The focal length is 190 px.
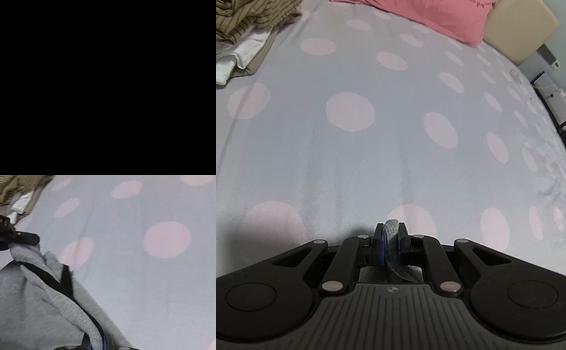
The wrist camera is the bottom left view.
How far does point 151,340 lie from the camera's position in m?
0.186

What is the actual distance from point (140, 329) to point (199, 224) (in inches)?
6.89

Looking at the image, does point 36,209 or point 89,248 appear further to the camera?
point 36,209

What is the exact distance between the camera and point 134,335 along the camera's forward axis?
197 mm

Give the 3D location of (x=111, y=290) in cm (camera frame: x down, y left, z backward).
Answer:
(3.6, -0.5, -24.9)

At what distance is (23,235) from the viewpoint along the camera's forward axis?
273 mm

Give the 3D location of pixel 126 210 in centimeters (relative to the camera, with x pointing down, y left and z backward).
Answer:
(-9.5, -3.4, -34.7)

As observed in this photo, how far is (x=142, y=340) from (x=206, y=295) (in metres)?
0.087

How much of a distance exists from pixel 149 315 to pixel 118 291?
2.13 inches

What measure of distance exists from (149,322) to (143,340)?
22mm

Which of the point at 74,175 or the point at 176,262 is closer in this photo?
the point at 176,262

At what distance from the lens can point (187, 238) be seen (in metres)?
0.252

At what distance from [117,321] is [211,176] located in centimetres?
33.7

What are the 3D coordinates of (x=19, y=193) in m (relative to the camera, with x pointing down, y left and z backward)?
(-0.232, 0.277, -0.553)

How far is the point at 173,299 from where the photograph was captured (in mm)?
207

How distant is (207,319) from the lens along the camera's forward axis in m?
0.175

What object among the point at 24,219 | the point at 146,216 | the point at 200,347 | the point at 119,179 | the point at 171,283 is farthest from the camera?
the point at 24,219

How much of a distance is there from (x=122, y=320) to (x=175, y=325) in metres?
0.062

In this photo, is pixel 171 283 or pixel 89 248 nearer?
pixel 171 283

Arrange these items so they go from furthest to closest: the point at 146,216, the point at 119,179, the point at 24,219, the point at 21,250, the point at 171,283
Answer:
the point at 24,219
the point at 119,179
the point at 146,216
the point at 21,250
the point at 171,283

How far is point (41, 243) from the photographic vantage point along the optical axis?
400 mm

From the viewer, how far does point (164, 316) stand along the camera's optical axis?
0.648 feet

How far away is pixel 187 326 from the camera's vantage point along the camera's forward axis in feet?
0.590
